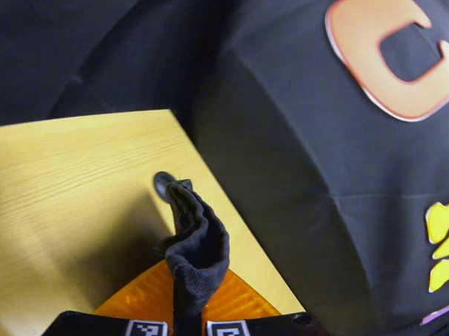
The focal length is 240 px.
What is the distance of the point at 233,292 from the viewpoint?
0.314 feet

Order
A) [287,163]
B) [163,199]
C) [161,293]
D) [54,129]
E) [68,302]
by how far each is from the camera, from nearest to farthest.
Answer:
[161,293] < [68,302] < [54,129] < [163,199] < [287,163]

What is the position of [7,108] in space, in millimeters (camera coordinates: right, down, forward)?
(-469, -149, 342)

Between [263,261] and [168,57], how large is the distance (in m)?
0.469

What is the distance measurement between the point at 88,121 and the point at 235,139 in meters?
0.231

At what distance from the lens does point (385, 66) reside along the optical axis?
0.283 metres

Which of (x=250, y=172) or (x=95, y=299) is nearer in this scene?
(x=95, y=299)

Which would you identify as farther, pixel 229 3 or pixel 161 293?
pixel 229 3

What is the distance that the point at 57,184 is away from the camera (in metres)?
0.174

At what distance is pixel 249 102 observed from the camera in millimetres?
359

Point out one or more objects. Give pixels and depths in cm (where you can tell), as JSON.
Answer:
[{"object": "dark blue jeans", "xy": [197, 243]}, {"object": "wooden table", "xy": [2, 202], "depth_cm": 12.2}]

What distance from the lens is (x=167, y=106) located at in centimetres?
42.8

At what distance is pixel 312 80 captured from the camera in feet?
1.056

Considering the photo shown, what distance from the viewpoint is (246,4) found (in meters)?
0.306

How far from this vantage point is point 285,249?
42.1 cm

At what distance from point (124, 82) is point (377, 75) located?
0.473m

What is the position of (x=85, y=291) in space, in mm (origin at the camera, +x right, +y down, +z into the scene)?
(-109, 117, 146)

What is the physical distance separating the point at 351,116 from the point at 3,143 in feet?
1.422
